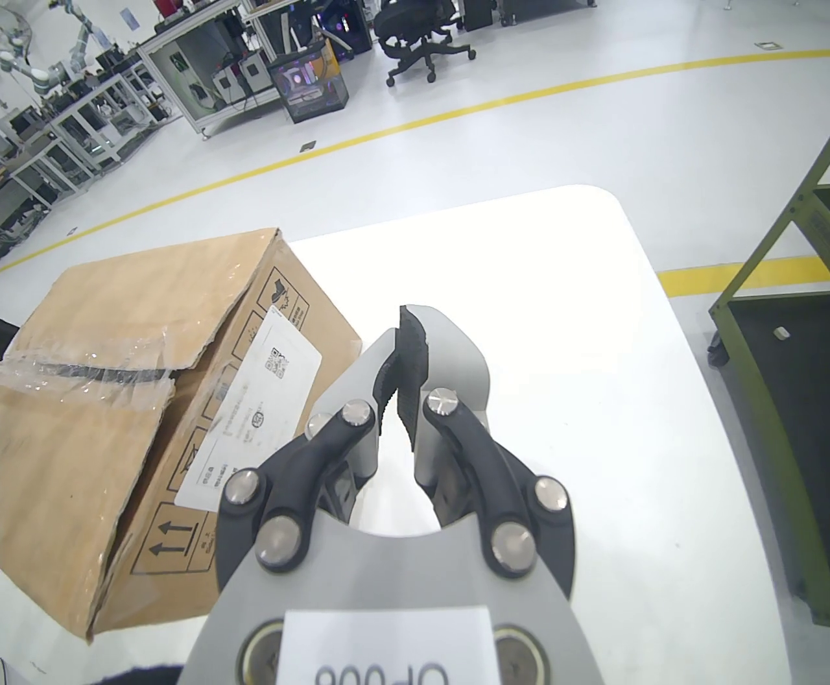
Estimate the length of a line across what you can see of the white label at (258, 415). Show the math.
Real size ≈ 13.1 cm
Opposite edges: (211, 511), (300, 333)
Size in pixels = sqrt((300 - 211)^2 + (511 - 333)^2) = 199 px
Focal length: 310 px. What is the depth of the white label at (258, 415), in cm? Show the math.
Distance from the camera = focal length * real size / size in pixels = 310 * 13.1 / 199 = 20.4 cm
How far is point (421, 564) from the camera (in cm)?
5.6
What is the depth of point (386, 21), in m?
2.019
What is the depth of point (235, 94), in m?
2.690
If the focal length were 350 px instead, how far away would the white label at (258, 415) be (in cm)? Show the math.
Distance from the camera = focal length * real size / size in pixels = 350 * 13.1 / 199 = 23.0 cm
